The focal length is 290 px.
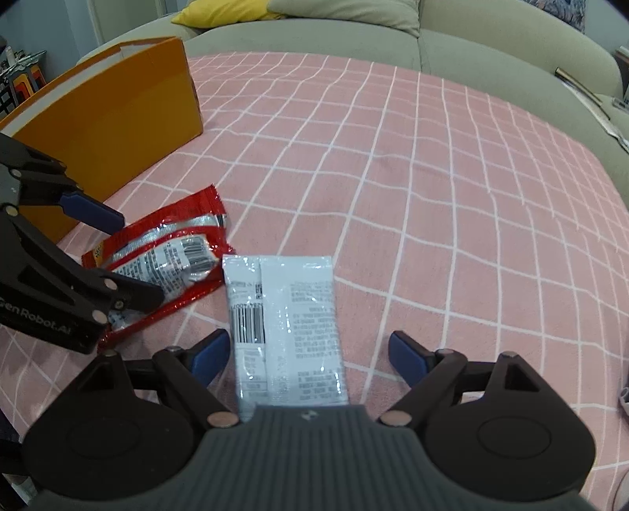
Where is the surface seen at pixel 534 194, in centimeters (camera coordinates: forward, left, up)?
(22.9, -22.5, 7.2)

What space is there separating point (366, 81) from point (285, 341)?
0.380 meters

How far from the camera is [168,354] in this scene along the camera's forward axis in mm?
84

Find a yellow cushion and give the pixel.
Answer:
[223, 12]

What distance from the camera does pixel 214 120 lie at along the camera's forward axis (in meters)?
0.299

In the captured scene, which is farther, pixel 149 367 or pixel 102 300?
pixel 102 300

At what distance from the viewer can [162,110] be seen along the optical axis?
0.225 meters

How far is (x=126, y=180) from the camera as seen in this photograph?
239 millimetres

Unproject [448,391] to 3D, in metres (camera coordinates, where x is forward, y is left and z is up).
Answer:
(0.069, -0.037, -0.034)

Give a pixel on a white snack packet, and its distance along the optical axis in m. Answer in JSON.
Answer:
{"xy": [282, 314], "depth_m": 0.145}

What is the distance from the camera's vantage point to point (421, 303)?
0.559ft

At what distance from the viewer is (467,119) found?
12.00 inches

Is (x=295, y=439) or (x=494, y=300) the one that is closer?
(x=295, y=439)

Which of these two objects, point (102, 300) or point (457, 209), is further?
point (457, 209)

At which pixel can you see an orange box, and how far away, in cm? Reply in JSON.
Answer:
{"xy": [117, 117], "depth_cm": 19.3}

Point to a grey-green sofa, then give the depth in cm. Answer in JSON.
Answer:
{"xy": [491, 48], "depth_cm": 64.9}

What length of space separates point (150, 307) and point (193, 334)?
0.030 m

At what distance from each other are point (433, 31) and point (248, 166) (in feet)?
2.992

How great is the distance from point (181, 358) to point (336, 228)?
5.50 inches

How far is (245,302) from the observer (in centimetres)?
14.4

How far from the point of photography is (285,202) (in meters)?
0.219
